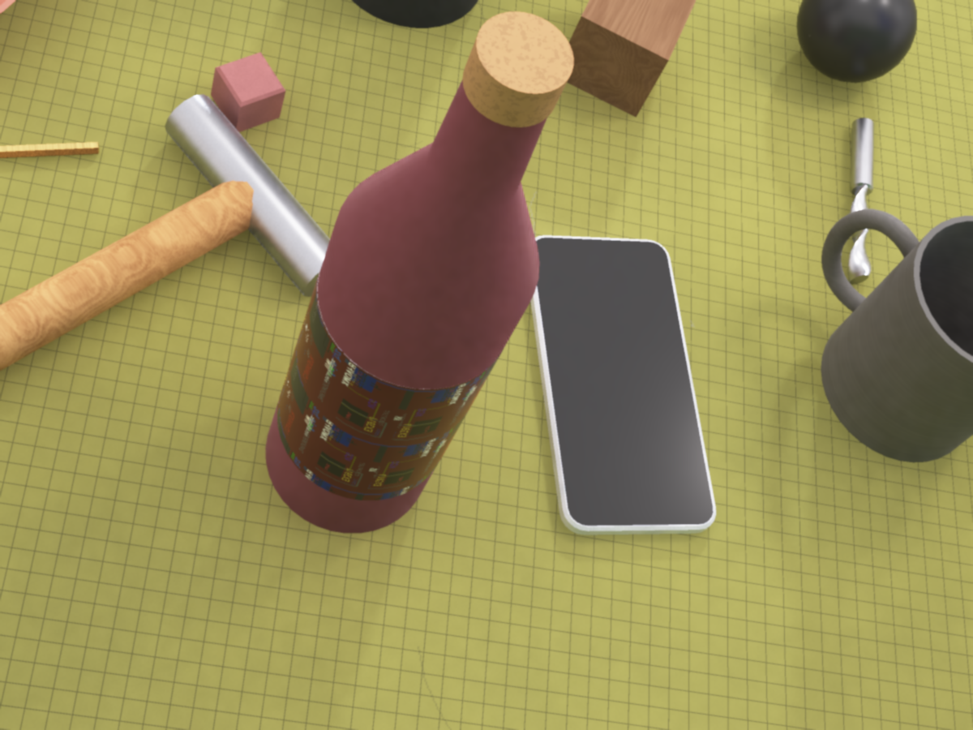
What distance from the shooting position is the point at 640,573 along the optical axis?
0.730 m

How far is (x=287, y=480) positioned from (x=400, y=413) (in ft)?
0.368

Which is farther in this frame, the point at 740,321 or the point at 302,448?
the point at 740,321

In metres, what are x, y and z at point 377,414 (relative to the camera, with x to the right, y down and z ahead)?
(-0.042, 0.019, 0.595)

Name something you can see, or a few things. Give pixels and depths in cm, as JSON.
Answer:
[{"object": "block", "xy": [625, 48], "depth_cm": 81.6}]

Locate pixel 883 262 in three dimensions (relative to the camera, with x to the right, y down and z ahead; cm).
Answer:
(21.7, -5.6, 85.3)

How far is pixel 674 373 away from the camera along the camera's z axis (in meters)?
0.775

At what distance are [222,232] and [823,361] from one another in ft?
1.033

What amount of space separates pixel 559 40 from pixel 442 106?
1.191 feet

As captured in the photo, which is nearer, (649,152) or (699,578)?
(699,578)

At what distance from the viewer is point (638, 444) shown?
0.752 m

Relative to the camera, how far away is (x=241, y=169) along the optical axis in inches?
29.28

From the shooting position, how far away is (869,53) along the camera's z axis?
859mm

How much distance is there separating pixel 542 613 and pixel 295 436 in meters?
0.146

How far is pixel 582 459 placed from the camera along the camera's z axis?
2.429ft

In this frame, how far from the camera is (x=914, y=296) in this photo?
722 millimetres

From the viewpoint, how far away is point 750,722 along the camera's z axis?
0.710 m

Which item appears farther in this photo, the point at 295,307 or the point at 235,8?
the point at 235,8
